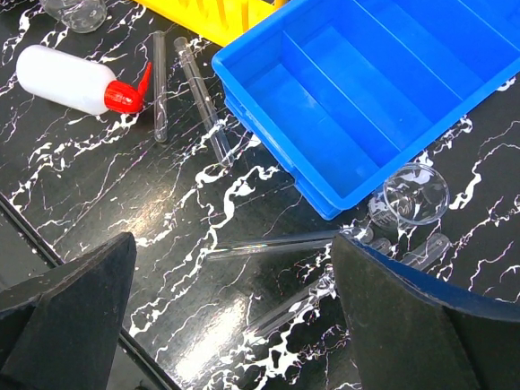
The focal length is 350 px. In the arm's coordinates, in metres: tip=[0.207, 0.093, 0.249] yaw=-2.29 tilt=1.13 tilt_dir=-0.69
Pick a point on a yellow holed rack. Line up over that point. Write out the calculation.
Yellow holed rack: pixel (218, 11)
Going straight down, the gripper lands at: (250, 270)
Error right in the picture ≈ -0.030 m
Error up in the picture ≈ 0.293 m
Picture right, in the arm's axes = (cos(yaw), sin(yaw)) = (cos(-2.29), sin(-2.29)) = (-0.659, -0.752)
Picture up, in the arm's axes = (-sin(yaw), cos(yaw)) = (0.752, -0.659)
Move = error right * picture right + error up * picture up = -0.030 * (-0.659, -0.752) + 0.293 * (0.752, -0.659) = (0.240, -0.171) m
Goal = tip + move = (0.207, 0.093) + (0.240, -0.171) = (0.447, -0.078) m
Distance to move = sqrt(0.240^2 + (-0.171)^2) = 0.295 m
Lined up before the move (within 0.02 m)? 0.295 >= 0.02, so no
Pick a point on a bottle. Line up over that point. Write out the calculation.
Bottle: pixel (84, 85)
Going straight down, the gripper lands at: (250, 270)
Error right in the picture ≈ -0.181 m
Error up in the picture ≈ 0.203 m
Picture right, in the arm's axes = (cos(yaw), sin(yaw)) = (cos(-2.29), sin(-2.29)) = (-0.659, -0.752)
Picture up, in the arm's axes = (-sin(yaw), cos(yaw)) = (0.752, -0.659)
Move = error right * picture right + error up * picture up = -0.181 * (-0.659, -0.752) + 0.203 * (0.752, -0.659) = (0.272, 0.002) m
Goal = tip + move = (0.207, 0.093) + (0.272, 0.002) = (0.479, 0.095) m
Distance to move = sqrt(0.272^2 + 0.002^2) = 0.272 m
Lined up before the move (within 0.02 m)? 0.272 >= 0.02, so no
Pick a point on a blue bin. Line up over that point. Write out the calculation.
Blue bin: pixel (351, 78)
Going straight down, the gripper lands at: (250, 270)
Error right in the picture ≈ 0.125 m
Error up in the picture ≈ 0.221 m
Picture right, in the arm's axes = (cos(yaw), sin(yaw)) = (cos(-2.29), sin(-2.29)) = (-0.659, -0.752)
Picture up, in the arm's axes = (-sin(yaw), cos(yaw)) = (0.752, -0.659)
Move = error right * picture right + error up * picture up = 0.125 * (-0.659, -0.752) + 0.221 * (0.752, -0.659) = (0.084, -0.240) m
Goal = tip + move = (0.207, 0.093) + (0.084, -0.240) = (0.291, -0.147) m
Distance to move = sqrt(0.084^2 + (-0.240)^2) = 0.254 m
Lined up before the move (within 0.02 m)? 0.254 >= 0.02, so no
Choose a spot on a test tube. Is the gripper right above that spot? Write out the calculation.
Test tube: pixel (160, 76)
Going straight down, the gripper lands at: (250, 270)
Error right in the picture ≈ -0.106 m
Error up in the picture ≈ 0.233 m
Picture right, in the arm's axes = (cos(yaw), sin(yaw)) = (cos(-2.29), sin(-2.29)) = (-0.659, -0.752)
Picture up, in the arm's axes = (-sin(yaw), cos(yaw)) = (0.752, -0.659)
Move = error right * picture right + error up * picture up = -0.106 * (-0.659, -0.752) + 0.233 * (0.752, -0.659) = (0.245, -0.074) m
Goal = tip + move = (0.207, 0.093) + (0.245, -0.074) = (0.452, 0.019) m
Distance to move = sqrt(0.245^2 + (-0.074)^2) = 0.256 m
Lined up (within 0.02 m)? 0.256 >= 0.02, so no
